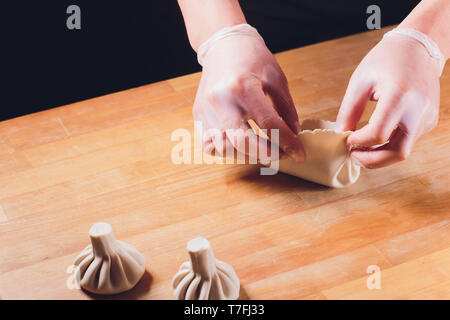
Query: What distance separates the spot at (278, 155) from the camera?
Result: 859 millimeters.
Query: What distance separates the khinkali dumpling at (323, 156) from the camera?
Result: 854 millimeters.
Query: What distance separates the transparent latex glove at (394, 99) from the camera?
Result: 821 millimeters.
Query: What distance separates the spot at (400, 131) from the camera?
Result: 839 millimeters.
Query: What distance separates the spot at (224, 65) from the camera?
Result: 883 millimeters.
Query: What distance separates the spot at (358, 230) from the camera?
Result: 808 millimeters.
